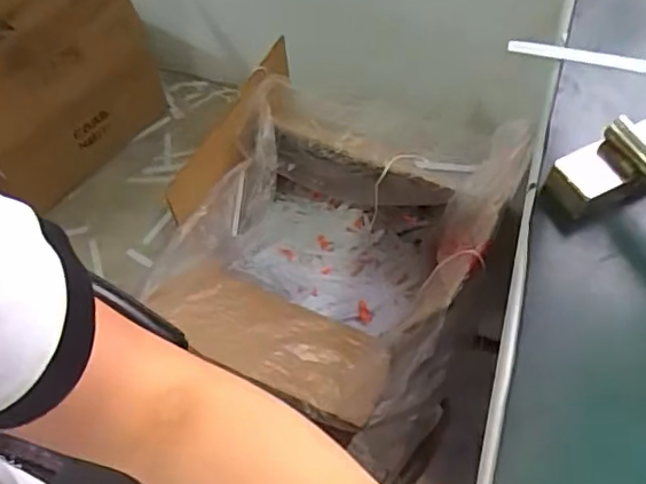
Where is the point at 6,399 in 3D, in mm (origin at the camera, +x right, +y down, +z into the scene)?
(-126, 63, 251)

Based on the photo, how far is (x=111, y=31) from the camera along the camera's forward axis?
1122mm

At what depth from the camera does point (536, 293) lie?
1.442 ft

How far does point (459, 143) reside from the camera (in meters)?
1.179

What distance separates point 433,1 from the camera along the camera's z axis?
3.420 ft

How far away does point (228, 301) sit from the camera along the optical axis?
919 mm

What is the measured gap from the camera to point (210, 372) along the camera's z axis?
1.098ft

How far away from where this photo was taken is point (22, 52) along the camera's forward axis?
1.140 m

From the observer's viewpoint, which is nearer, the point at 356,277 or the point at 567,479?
the point at 567,479

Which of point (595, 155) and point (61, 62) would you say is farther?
point (61, 62)

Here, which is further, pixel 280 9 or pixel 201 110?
pixel 201 110

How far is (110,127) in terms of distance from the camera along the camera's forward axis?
3.959ft

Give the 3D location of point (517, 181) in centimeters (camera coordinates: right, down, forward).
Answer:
(24.9, -7.8, 82.0)

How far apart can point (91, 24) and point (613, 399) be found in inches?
40.90

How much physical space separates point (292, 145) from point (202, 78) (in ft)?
1.815

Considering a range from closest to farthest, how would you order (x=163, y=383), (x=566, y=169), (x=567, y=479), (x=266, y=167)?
(x=163, y=383), (x=567, y=479), (x=566, y=169), (x=266, y=167)

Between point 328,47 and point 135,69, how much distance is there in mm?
367

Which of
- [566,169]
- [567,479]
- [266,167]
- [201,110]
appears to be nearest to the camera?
[567,479]

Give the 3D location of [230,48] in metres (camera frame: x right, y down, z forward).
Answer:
(-0.191, -0.399, 1.308)

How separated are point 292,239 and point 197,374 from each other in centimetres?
70.9

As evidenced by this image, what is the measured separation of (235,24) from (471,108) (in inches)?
19.46

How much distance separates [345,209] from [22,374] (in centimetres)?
83.0

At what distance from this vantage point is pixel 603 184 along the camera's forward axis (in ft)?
1.429
